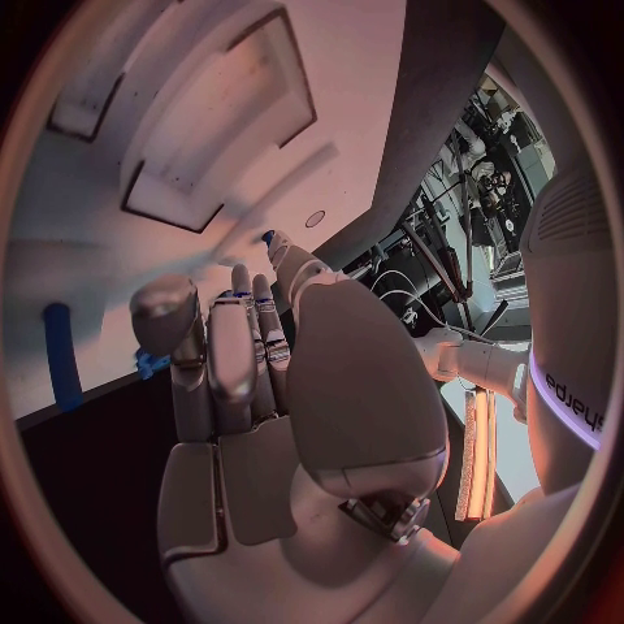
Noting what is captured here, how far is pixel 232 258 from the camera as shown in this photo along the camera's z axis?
0.462ft

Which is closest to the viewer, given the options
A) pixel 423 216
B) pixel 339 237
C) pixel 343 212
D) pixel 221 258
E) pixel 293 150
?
pixel 293 150

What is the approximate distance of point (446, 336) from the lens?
0.39 metres

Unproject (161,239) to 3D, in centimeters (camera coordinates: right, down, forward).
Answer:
(-8.5, -3.3, 7.8)

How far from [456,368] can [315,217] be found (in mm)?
491

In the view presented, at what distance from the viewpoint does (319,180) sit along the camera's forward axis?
12.2 centimetres

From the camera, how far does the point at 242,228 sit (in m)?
0.12

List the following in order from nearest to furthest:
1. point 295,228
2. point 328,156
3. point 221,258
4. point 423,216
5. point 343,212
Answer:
point 328,156, point 221,258, point 295,228, point 343,212, point 423,216

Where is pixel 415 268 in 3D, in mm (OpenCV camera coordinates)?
(892, -281, 1259)

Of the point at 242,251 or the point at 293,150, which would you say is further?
the point at 242,251

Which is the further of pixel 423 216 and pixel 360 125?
pixel 423 216

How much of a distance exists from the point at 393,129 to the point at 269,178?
0.12 meters

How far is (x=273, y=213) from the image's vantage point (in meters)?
0.12

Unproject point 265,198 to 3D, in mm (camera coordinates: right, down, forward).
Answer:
(-28, -60, 106)

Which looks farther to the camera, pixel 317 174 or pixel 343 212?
pixel 343 212

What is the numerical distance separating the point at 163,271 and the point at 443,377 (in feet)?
1.90

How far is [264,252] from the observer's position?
0.17 metres

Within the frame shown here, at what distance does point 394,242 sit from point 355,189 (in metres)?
1.28

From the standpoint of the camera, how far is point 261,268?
19.7 cm

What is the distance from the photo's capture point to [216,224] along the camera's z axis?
9.9 centimetres

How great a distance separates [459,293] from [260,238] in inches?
29.48

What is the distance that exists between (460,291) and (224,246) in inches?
30.84

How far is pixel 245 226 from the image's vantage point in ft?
0.39
